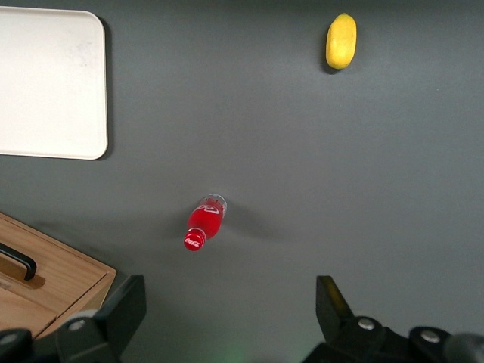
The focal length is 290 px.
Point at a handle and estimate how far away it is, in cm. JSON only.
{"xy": [5, 249], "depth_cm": 49.3}
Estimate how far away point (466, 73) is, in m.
0.537
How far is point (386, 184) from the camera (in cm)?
57.6
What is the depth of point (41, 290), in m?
0.485
